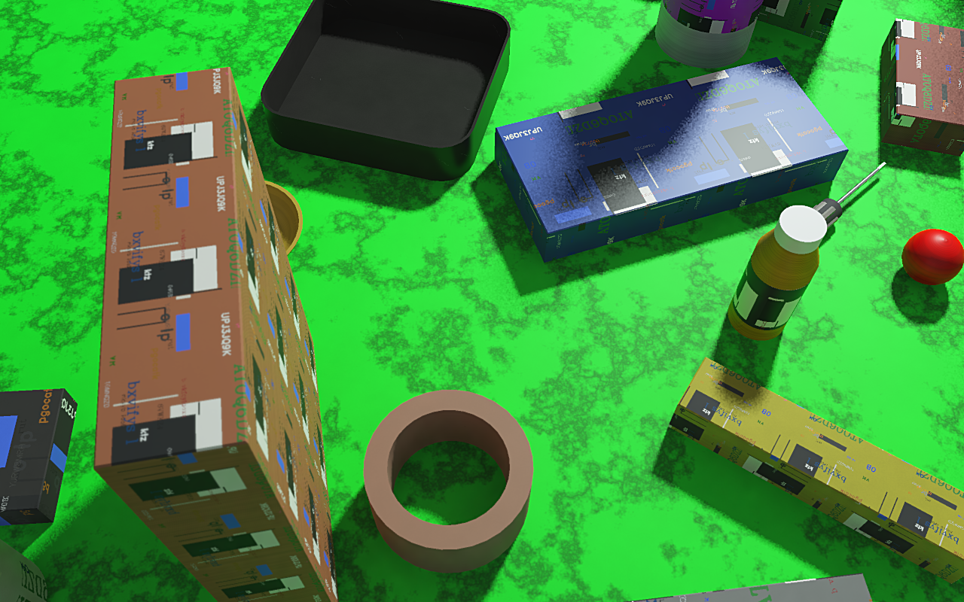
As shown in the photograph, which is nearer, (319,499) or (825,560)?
(319,499)

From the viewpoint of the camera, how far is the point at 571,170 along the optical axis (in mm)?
692

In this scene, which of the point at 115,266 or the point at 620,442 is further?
the point at 620,442

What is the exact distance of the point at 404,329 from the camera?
656mm

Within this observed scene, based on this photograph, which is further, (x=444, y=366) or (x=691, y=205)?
(x=691, y=205)

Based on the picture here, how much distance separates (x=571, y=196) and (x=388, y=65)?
0.790 ft

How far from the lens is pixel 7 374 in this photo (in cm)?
63.3

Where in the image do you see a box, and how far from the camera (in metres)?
[208,351], 0.340 metres

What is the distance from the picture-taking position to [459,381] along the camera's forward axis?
0.633m

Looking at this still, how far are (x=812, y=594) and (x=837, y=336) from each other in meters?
0.230

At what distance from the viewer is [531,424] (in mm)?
614

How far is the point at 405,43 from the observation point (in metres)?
0.822

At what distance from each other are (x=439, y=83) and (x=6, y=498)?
1.562 ft

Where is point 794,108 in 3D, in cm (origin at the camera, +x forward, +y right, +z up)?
(73.1, 25.9, 15.9)

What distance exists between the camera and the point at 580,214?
0.668m

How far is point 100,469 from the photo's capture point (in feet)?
1.034

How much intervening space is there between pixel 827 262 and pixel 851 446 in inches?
6.99

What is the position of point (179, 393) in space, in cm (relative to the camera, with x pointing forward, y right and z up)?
(33.0, -11.3, -3.5)
